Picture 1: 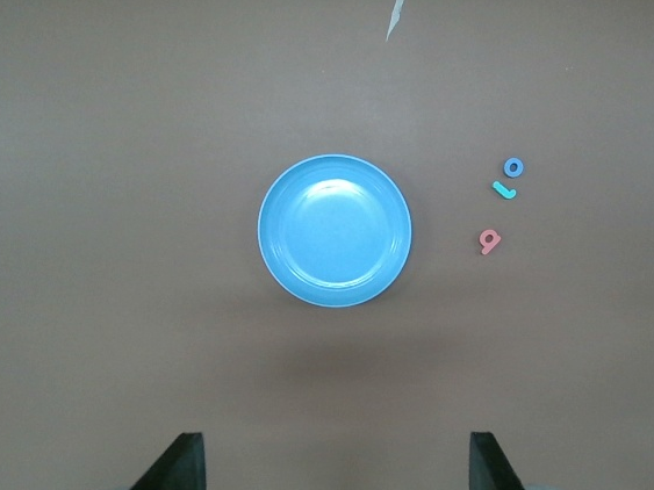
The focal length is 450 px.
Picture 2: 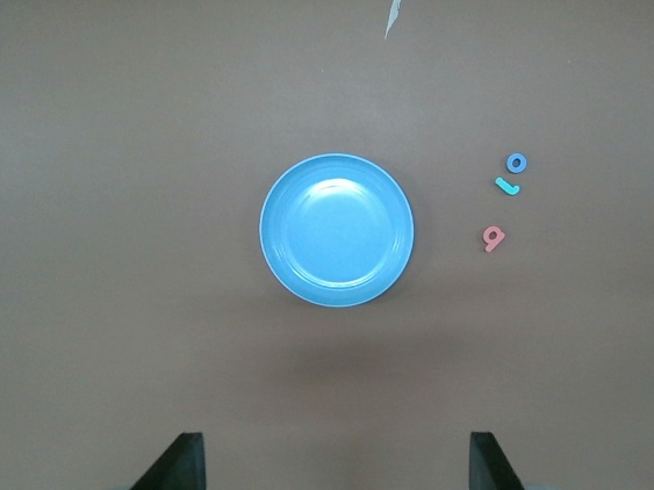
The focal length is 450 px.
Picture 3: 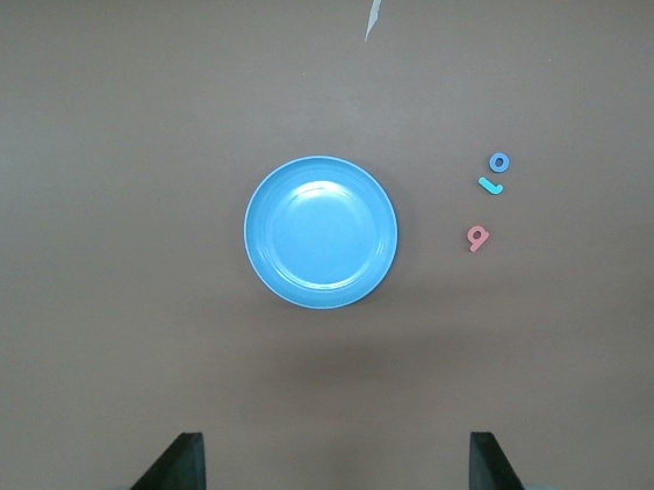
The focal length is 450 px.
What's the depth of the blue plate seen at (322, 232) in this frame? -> 59.9 cm
